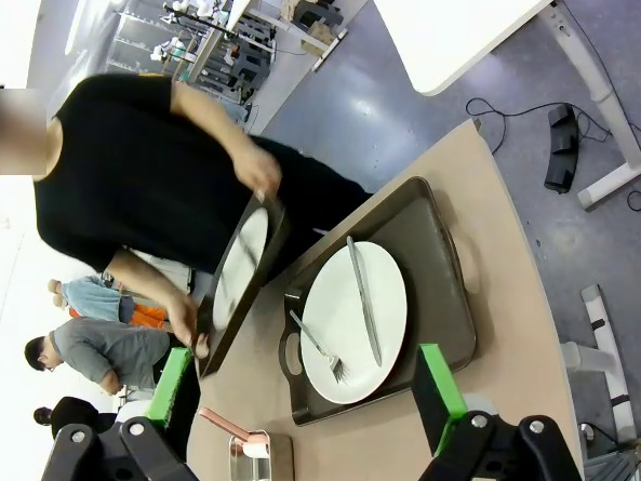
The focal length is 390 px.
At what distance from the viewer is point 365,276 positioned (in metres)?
0.613

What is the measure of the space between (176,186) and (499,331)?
0.678 meters

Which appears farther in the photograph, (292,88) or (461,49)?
(292,88)

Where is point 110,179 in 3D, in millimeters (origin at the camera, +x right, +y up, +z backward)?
(-437, 130, -737)

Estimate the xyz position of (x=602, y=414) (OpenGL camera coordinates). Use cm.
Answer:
(84.4, -50.7, -87.1)

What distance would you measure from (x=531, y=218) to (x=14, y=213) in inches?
234.59

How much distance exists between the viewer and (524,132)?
140.3cm

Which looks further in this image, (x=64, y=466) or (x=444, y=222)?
(x=444, y=222)

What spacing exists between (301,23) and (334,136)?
1356 mm

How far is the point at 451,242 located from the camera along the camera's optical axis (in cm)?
49.9

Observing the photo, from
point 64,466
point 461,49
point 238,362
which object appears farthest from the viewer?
point 238,362

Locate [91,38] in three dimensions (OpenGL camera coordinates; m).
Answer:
(-3.079, 2.776, -4.199)

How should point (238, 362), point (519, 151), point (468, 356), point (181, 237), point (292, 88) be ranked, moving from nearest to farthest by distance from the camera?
point (468, 356) → point (181, 237) → point (238, 362) → point (519, 151) → point (292, 88)

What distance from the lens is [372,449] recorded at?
1.685 ft

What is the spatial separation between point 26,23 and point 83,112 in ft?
11.900

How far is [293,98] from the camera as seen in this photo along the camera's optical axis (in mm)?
3366

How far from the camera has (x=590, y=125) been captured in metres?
1.151

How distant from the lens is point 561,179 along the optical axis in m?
1.192

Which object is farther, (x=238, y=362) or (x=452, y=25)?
(x=238, y=362)

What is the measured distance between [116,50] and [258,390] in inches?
230.29

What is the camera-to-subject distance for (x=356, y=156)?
2.254m

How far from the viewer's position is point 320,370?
636 mm

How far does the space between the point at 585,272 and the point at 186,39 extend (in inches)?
191.91
